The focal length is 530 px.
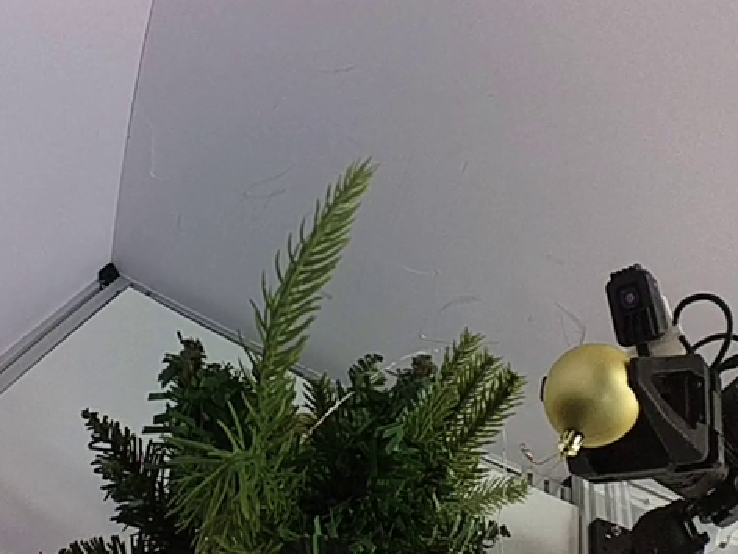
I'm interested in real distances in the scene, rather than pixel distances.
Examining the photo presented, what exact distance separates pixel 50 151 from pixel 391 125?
36.9 centimetres

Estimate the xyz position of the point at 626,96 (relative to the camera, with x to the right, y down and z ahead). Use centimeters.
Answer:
(26.4, -18.2, 48.0)

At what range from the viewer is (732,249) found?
518 mm

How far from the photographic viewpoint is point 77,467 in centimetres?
45.4

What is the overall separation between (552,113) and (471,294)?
0.23m

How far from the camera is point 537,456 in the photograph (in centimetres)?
69.9

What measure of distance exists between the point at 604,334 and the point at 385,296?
0.894ft

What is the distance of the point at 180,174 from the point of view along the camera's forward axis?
0.63 metres

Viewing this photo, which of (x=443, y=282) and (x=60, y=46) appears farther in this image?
(x=443, y=282)

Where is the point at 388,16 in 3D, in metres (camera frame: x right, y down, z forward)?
(0.024, -0.263, 0.497)

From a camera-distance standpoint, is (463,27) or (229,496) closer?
(229,496)

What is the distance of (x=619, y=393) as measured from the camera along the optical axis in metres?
0.25

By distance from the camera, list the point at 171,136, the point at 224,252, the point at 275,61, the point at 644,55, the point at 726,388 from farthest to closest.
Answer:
the point at 224,252, the point at 171,136, the point at 275,61, the point at 644,55, the point at 726,388

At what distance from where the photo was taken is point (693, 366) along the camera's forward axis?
27.4 centimetres

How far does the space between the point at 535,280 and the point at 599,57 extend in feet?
0.84

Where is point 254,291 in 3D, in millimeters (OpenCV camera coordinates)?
(-150, 19, 685)

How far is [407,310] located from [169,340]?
0.30 m

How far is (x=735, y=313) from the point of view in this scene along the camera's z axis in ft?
1.80

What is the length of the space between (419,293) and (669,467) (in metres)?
0.39

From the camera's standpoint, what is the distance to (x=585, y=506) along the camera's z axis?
65.2cm

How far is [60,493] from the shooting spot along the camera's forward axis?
422 mm

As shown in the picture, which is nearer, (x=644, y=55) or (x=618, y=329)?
(x=618, y=329)

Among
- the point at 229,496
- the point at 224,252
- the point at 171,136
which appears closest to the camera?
the point at 229,496
